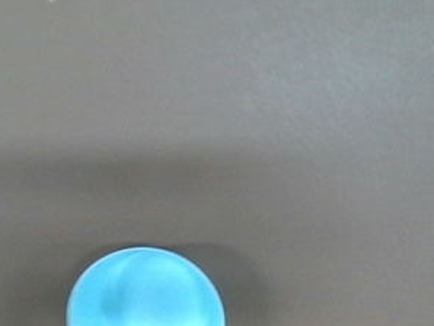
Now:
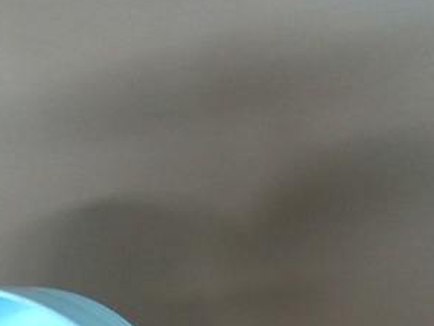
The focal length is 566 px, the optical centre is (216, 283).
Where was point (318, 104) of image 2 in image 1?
[152, 193]
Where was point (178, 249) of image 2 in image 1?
[52, 258]
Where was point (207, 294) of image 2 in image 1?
[64, 291]
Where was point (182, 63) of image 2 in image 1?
[81, 151]
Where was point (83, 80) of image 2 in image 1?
[19, 144]
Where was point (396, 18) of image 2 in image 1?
[199, 161]
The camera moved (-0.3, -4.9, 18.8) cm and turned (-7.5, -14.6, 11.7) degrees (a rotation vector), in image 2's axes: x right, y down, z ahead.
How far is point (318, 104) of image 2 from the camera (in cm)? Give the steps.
Same point in image 1: (152, 193)
Lens distortion: small
Without the rotation = (152, 193) rotated by (7.5, 14.6, -11.7) degrees = (271, 116)
Shift in x = 271 − 318 = -47 px
Pixels from centre = 271 − 216 = 55 px
Depth = (focal length × move right − pixels from centre × move ahead) / shift = (566 × (-0.3) − 55 × 18.8) / (-47) = (-169.8 − 1034) / (-47) = -1203.8 / (-47) = 25.6 cm
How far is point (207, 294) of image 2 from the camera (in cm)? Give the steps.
Same point in image 1: (64, 291)
Lens distortion: small
Without the rotation = (64, 291) rotated by (7.5, 14.6, -11.7) degrees = (208, 233)
Shift in y = 233 − 294 = -61 px
Pixels from centre = 233 − 283 = -50 px
Depth = (focal length × move down − pixels from centre × move ahead) / shift = (566 × (-4.9) − (-50) × 18.8) / (-61) = (-2773.4 − (-940)) / (-61) = -1833.4 / (-61) = 30.1 cm
